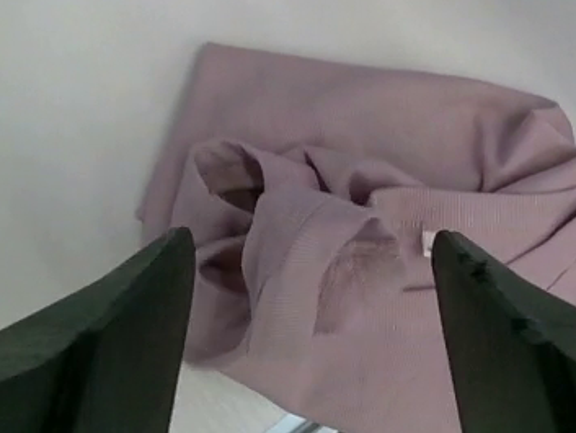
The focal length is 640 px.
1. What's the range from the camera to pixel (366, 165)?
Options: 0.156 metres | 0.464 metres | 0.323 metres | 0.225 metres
0.323 metres
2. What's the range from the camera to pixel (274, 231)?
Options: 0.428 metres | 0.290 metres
0.290 metres
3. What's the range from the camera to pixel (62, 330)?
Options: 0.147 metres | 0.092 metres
0.092 metres
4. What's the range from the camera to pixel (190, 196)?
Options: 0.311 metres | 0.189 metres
0.311 metres
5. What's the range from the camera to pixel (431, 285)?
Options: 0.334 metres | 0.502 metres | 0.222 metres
0.334 metres
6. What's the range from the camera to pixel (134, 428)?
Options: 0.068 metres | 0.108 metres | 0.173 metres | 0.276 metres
0.108 metres
